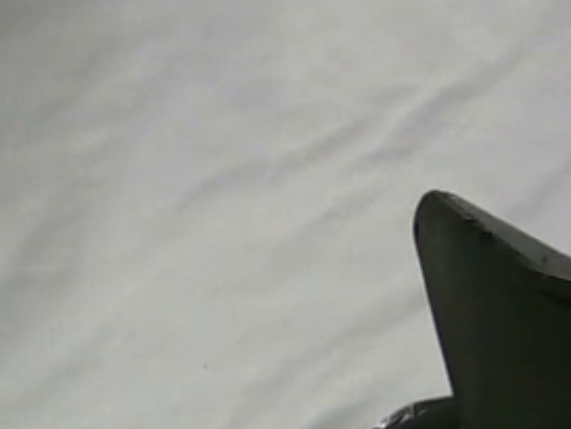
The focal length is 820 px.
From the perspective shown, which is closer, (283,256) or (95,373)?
(95,373)

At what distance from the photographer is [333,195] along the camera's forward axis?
0.950 ft

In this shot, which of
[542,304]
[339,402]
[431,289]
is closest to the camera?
[542,304]

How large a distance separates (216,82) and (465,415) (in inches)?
5.36

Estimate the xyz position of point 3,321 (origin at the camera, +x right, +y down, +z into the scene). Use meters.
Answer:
(-0.080, 0.030, 0.229)

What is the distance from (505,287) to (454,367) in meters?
0.027

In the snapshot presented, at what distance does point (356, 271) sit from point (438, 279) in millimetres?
164

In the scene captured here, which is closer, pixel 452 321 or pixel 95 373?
pixel 452 321

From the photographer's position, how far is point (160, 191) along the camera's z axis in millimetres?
245

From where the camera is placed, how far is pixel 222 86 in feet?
0.802

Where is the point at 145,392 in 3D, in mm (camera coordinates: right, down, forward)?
(-46, 57, 271)

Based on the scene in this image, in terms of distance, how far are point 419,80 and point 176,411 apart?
14.2cm

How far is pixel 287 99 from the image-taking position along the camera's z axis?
261 millimetres

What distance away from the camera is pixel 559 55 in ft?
1.107

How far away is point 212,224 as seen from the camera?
0.262m

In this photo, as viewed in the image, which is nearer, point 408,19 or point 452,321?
point 452,321

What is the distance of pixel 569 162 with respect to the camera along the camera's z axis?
0.368 m

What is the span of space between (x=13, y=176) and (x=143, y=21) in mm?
55

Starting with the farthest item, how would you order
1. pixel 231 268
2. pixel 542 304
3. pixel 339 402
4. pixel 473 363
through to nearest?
pixel 339 402 → pixel 231 268 → pixel 473 363 → pixel 542 304

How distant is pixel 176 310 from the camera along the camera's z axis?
0.873 ft

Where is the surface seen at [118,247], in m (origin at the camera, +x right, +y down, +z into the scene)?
(-0.050, 0.010, 0.244)

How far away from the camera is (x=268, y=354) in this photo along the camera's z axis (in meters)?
0.299

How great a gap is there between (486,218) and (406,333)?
8.46 inches
